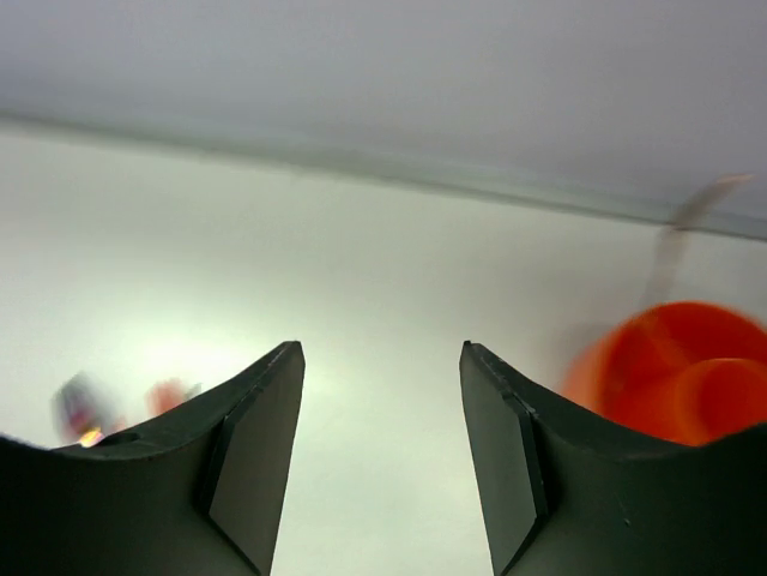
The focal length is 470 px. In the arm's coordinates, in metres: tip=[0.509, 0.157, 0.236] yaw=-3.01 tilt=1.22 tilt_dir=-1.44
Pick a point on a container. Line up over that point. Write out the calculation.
Container: pixel (683, 373)
Spot straight below the gripper: (381, 419)
Offset right in the picture ≈ 0.189 m
Offset up in the picture ≈ 0.019 m
Picture right, in the arm's axes = (cos(yaw), sin(yaw)) = (cos(-3.01), sin(-3.01)) = (-0.991, -0.131)
Picture up, in the arm's axes = (-sin(yaw), cos(yaw)) = (0.131, -0.991)
Move = offset right × picture right + offset up × picture up = 0.189 × (-0.991, -0.131) + 0.019 × (0.131, -0.991) = (-0.185, -0.044) m
New position = tip + move = (0.509, 0.157) + (-0.185, -0.044) = (0.324, 0.113) m
Distance to move = √((-0.185)² + (-0.044)²) = 0.190 m
Already lined up (within 0.02 m)? 0.190 ≥ 0.02, so no
